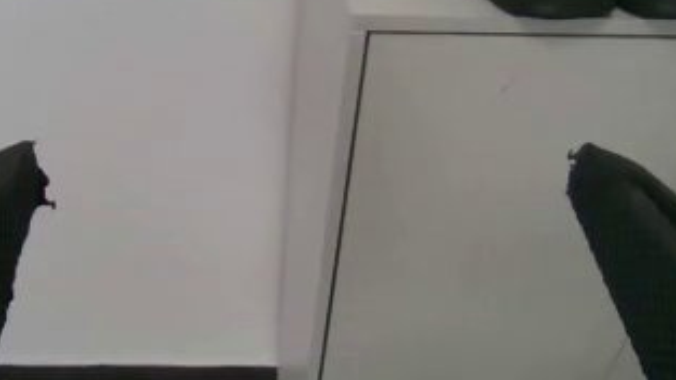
Can you see whether the spot at pixel x=238, y=212 or the cabinet at x=534, y=270 is farther from the camera? Tell me briefly.
The spot at pixel x=238, y=212.

So how far away from us is the spot at pixel x=223, y=266 in this picture? Tell me briefly.
Estimated at 83.8 centimetres.

Give an estimate of the distance between the spot at pixel x=379, y=214 and the cabinet at x=534, y=270. Tell me briefly.
Best guess: 13.3 centimetres.

How do the spot at pixel x=104, y=320 and the spot at pixel x=556, y=147 compare, which is closer to the camera? Answer in a sentence.
I'd say the spot at pixel x=556, y=147.

Estimate depth: the spot at pixel x=664, y=35. Tell me briefly.
39.9 centimetres.

Is the gap between the camera and the spot at pixel x=48, y=353 smaller than 120 centimetres? Reply YES or NO.
YES

Tell me the distance from the viewpoint to the spot at pixel x=379, y=214. Answer in a sentence.
I'd say 45.1 centimetres.

